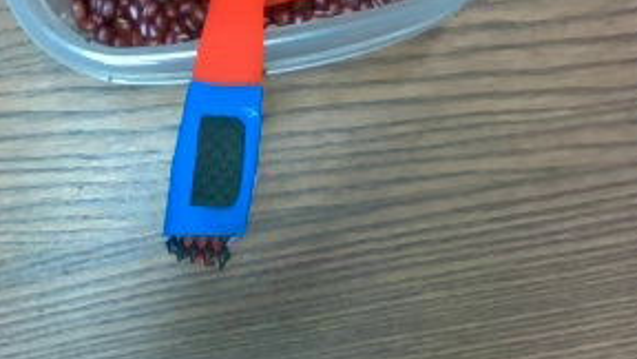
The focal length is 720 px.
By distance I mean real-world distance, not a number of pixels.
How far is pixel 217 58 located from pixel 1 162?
124 millimetres

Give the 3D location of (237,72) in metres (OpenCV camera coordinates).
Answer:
(-0.024, -0.031, 0.206)

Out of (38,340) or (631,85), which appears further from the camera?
(631,85)

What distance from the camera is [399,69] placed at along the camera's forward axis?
29.9 centimetres

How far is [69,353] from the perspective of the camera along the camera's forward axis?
28.1 cm

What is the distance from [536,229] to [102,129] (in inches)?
7.09

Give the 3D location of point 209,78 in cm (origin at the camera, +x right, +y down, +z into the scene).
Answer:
(-3.2, -2.9, 20.4)

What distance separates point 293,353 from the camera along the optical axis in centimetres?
29.4

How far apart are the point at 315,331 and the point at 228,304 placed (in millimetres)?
36

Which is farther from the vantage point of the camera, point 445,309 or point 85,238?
point 445,309

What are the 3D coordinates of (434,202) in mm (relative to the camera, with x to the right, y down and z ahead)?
(45, 9, 302)

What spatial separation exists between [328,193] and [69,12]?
0.405 ft

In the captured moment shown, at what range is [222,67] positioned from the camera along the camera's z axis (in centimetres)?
20.6

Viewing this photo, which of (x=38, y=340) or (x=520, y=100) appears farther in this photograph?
(x=520, y=100)

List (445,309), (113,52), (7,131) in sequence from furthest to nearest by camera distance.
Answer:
(445,309), (7,131), (113,52)

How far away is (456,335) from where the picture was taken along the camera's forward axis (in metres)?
0.304

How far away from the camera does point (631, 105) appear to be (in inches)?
12.34

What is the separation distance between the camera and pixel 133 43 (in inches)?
9.83

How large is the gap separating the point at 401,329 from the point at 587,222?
0.087 meters

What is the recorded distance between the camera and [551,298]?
0.310 m

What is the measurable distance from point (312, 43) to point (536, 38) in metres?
0.124

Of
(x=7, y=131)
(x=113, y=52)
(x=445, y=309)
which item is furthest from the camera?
(x=445, y=309)

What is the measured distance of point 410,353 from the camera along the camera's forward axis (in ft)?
0.989
